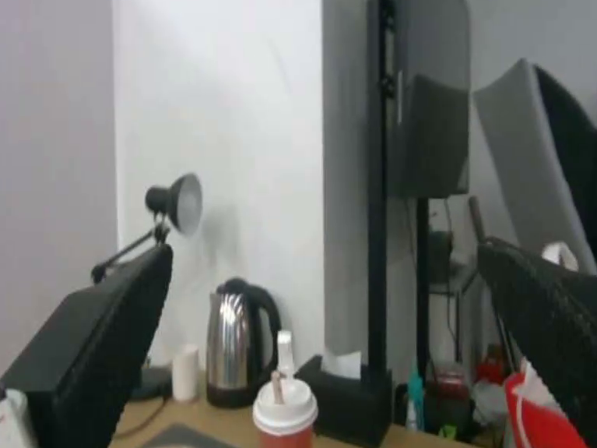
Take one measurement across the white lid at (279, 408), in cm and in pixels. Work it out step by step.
Real span ≈ 8.6 cm
Opposite edges: (253, 415), (315, 399)
Span in the image = √((315 - 253)² + (415 - 399)²) = 64 px
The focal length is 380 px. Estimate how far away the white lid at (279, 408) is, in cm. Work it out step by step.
Depth = focal length × real span / span in the image = 380 × 8.6 / 64 = 51.1 cm
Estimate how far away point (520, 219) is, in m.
1.78
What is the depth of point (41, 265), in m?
1.25
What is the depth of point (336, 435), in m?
0.82
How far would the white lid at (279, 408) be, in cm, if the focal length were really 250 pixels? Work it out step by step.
Depth = focal length × real span / span in the image = 250 × 8.6 / 64 = 33.6 cm
